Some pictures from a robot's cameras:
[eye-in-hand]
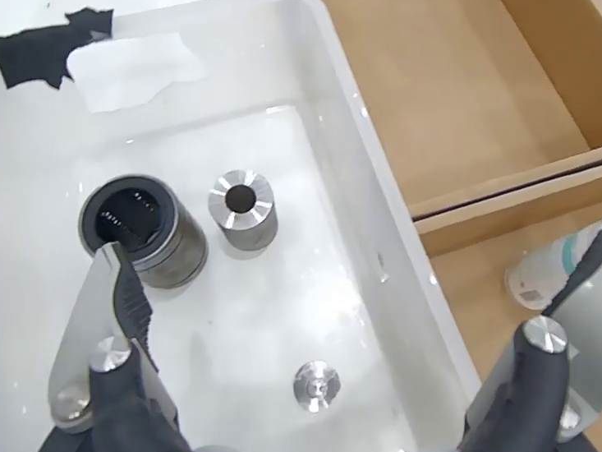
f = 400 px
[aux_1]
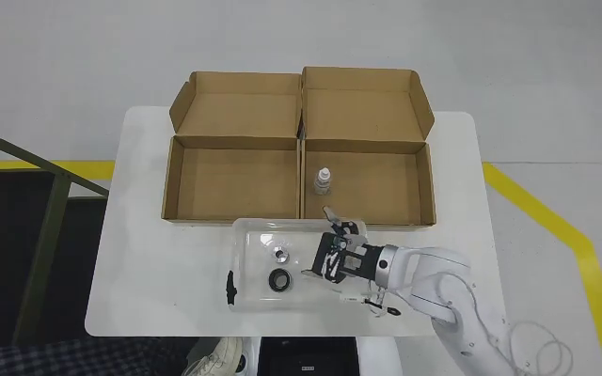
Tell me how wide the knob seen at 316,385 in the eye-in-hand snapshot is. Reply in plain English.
2.4 cm wide.

